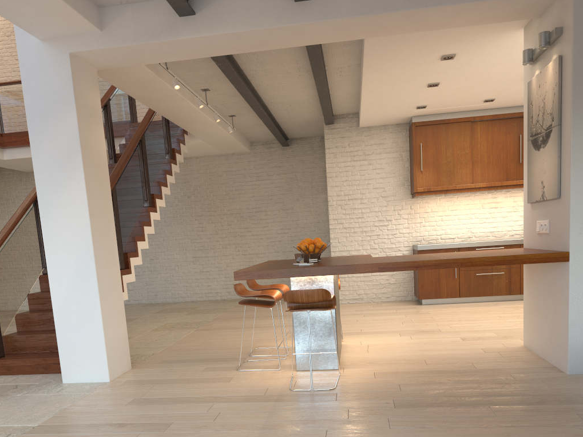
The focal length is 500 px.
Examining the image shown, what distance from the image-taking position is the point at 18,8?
12.5 ft

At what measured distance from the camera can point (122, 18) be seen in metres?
4.27

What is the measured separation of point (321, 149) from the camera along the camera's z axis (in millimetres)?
9931

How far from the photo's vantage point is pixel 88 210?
4.28m

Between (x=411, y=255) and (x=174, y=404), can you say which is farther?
(x=411, y=255)

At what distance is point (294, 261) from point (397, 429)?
8.21 feet

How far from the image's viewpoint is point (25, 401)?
149 inches

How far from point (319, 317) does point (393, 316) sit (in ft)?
9.37

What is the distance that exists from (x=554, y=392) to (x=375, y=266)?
1.51m

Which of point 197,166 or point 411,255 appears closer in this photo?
point 411,255

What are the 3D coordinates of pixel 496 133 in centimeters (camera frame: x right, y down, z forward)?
(301, -122, 768)

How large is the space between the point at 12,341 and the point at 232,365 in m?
2.36

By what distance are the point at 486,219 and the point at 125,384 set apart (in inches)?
241

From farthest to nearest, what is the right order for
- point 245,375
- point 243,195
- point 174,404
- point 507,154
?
point 243,195, point 507,154, point 245,375, point 174,404

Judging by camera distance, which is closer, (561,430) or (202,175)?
(561,430)

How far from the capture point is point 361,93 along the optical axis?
6380mm

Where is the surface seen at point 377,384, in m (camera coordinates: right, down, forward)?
(0.66, 1.25, 3.66)

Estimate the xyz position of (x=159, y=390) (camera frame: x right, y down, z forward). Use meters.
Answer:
(-1.07, 1.38, 3.86)

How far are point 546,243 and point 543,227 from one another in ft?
0.46

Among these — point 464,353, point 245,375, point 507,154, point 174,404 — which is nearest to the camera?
point 174,404

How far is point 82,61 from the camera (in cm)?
452

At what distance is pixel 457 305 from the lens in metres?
7.32

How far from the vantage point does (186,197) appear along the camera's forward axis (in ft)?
33.5
